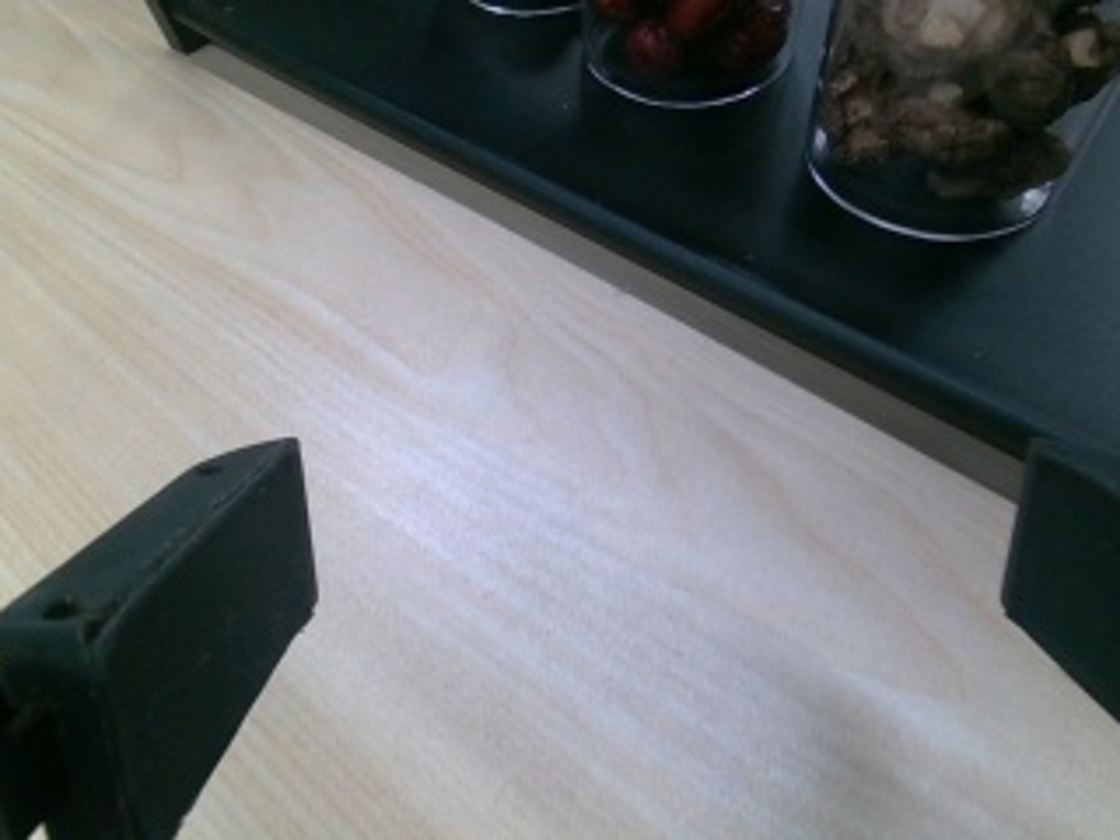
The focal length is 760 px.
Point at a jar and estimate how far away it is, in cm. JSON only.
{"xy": [687, 54], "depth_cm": 20.8}
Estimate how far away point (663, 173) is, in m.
0.20
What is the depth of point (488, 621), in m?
0.14
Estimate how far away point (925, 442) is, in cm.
16.3
